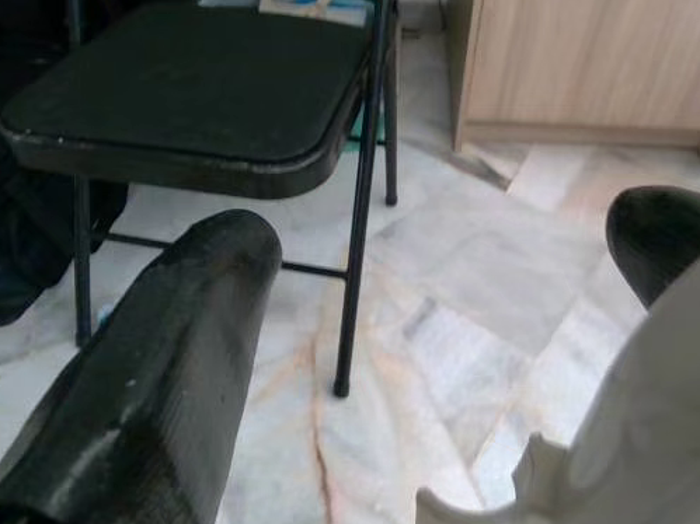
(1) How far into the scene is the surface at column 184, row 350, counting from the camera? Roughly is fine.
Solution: 0.07 m
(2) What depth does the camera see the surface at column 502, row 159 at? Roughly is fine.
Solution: 1.23 m
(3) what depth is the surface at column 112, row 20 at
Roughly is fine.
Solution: 0.83 m
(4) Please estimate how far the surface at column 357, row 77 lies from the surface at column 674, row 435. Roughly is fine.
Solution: 0.69 m
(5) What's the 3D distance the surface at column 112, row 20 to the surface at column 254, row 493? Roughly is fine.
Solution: 0.70 m
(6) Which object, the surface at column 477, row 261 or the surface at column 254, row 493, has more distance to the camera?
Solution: The surface at column 477, row 261
